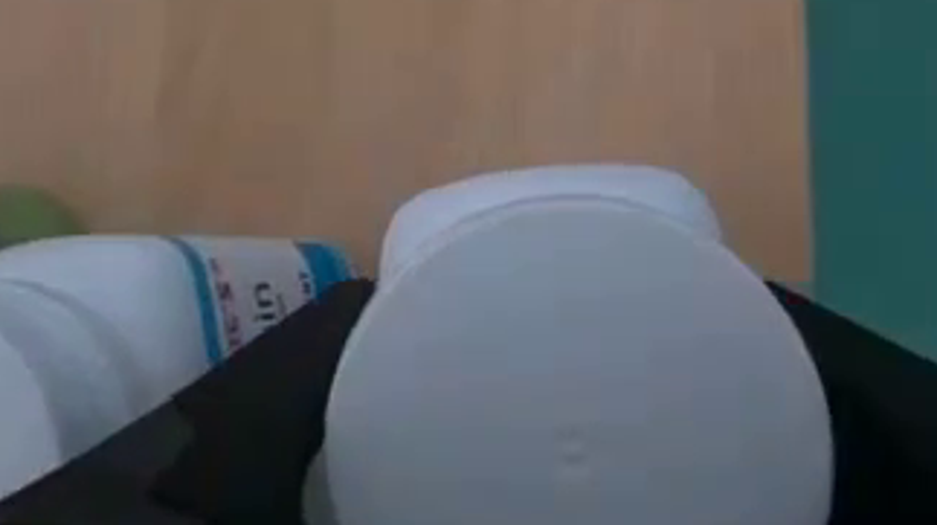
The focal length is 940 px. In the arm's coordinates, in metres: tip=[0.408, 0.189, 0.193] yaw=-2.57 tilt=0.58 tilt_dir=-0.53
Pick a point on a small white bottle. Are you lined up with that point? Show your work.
Small white bottle: at (581, 462)
Where the gripper would land: (556, 326)
Offset right in the image: about 0.009 m
Offset up in the image: about -0.010 m
Image right, in the arm's axes = (cos(yaw), sin(yaw)) = (cos(-2.57), sin(-2.57)) = (-0.841, -0.541)
Image up, in the arm's axes = (-sin(yaw), cos(yaw)) = (0.541, -0.841)
Move = offset right * image right + offset up * image up = 0.009 * (-0.841, -0.541) + (-0.010) * (0.541, -0.841) = (-0.013, 0.004) m
New position = tip + move = (0.408, 0.189) + (-0.013, 0.004) = (0.395, 0.193) m
Length of the move = sqrt((-0.013)^2 + 0.004^2) = 0.014 m
Lined up (within 0.02 m)? 0.014 < 0.02, so yes
